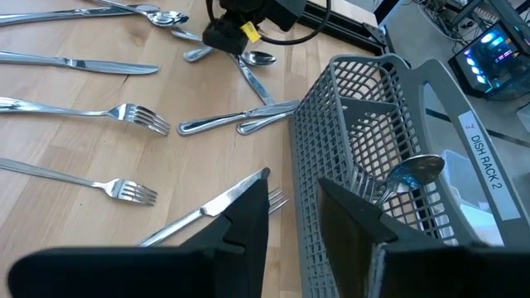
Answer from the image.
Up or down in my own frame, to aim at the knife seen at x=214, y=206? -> Direction: down.
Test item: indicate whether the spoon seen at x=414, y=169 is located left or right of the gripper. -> Right, as far as I can tell.
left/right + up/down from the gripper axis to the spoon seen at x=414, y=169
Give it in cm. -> Move the gripper 13.6 centimetres right and 5.5 centimetres down.
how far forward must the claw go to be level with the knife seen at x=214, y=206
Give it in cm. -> Roughly 18.7 centimetres ahead of the tips.
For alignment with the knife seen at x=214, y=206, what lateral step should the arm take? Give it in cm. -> Just about 7.1 centimetres left.
